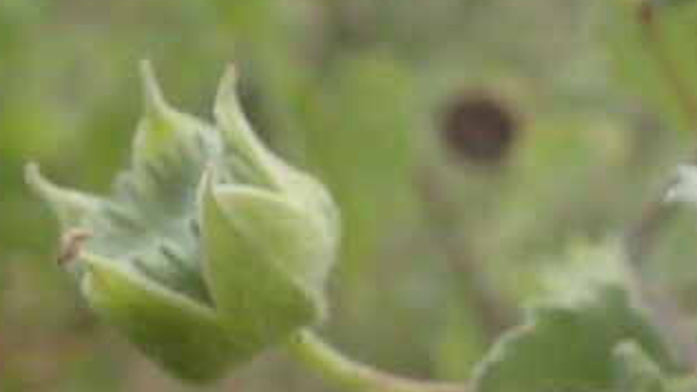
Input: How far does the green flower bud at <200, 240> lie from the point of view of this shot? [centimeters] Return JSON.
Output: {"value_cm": 15.0}
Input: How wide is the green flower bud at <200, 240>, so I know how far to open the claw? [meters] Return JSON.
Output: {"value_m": 0.014}
